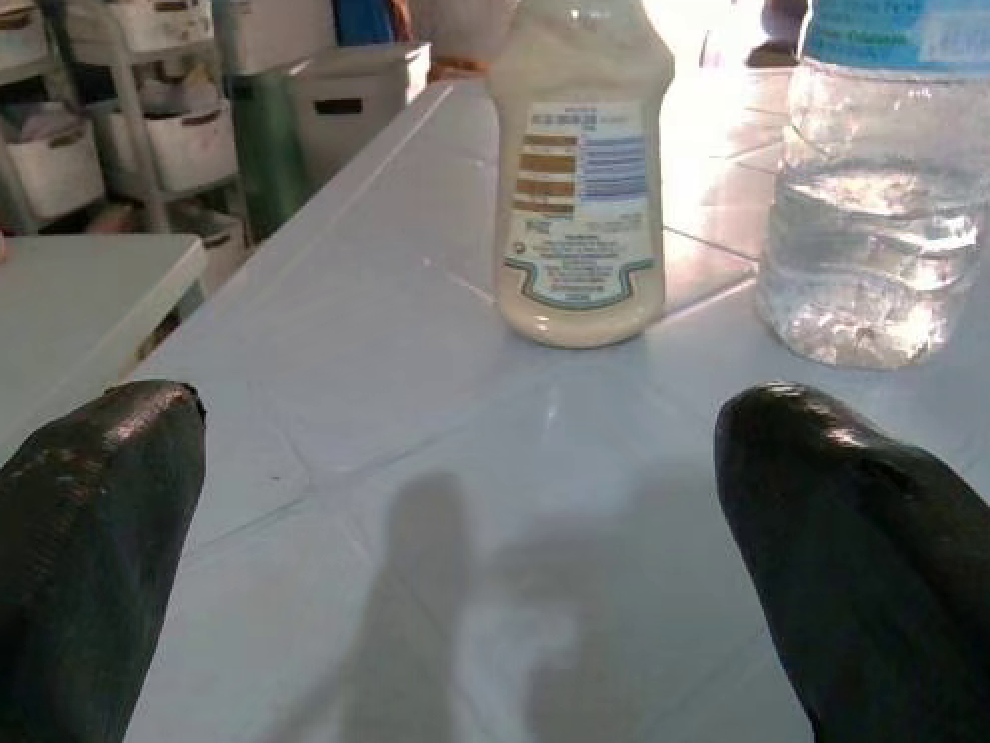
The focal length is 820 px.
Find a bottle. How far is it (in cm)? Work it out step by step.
Location: (579, 76)
Edges: (499, 124), (657, 124)
Apparent size = 657 - 499 = 158 px
True size: about 5.0 cm
Depth = focal length * true size / apparent size = 820 * 5.0 / 158 = 25.9 cm
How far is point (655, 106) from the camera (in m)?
0.256
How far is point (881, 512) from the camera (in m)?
0.069
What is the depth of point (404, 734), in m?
0.163
